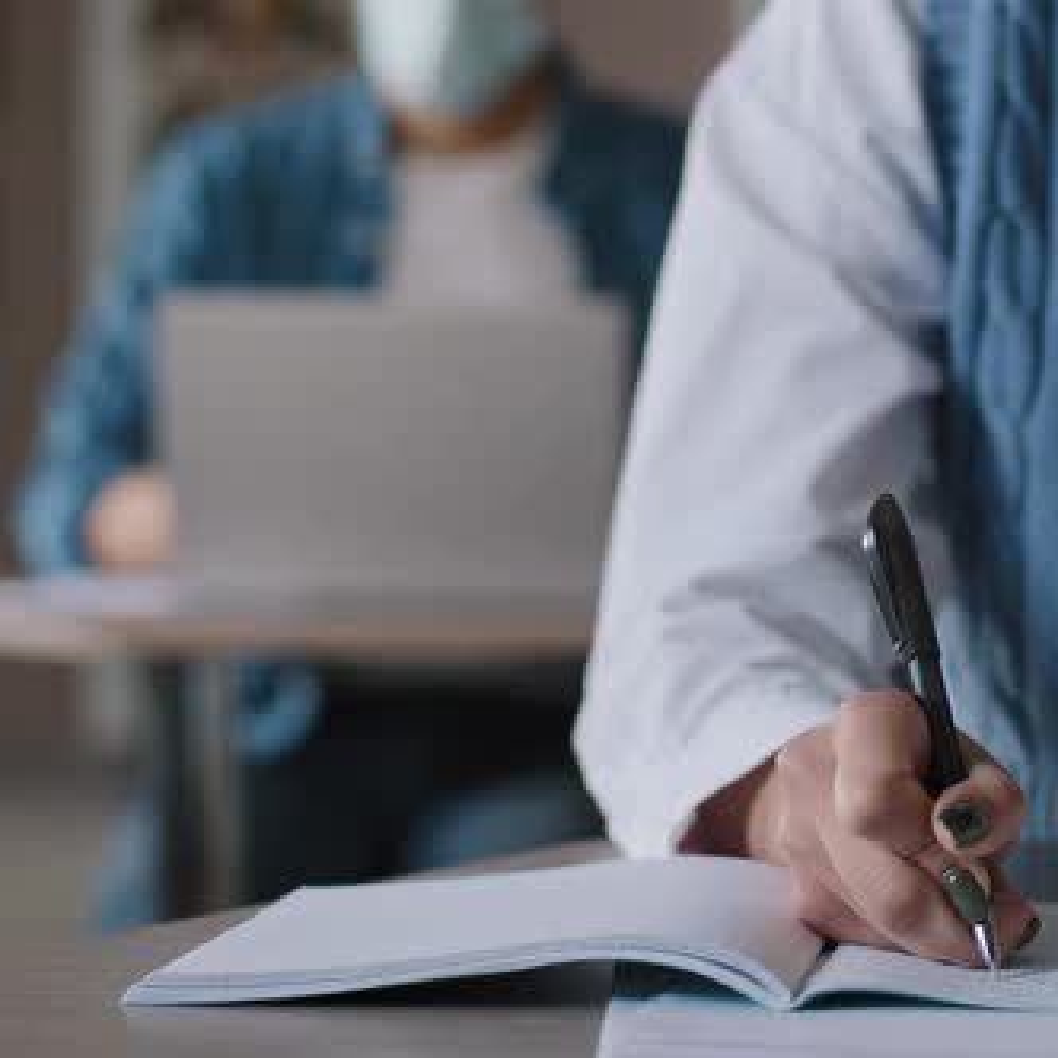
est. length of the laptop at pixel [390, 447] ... 0.28m
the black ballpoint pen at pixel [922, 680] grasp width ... 0.01m
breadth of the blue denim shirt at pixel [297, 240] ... 0.53m
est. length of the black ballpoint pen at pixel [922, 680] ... 0.15m
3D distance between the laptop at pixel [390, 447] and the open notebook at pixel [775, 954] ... 1.30m
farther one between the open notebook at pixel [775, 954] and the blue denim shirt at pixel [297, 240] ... the blue denim shirt
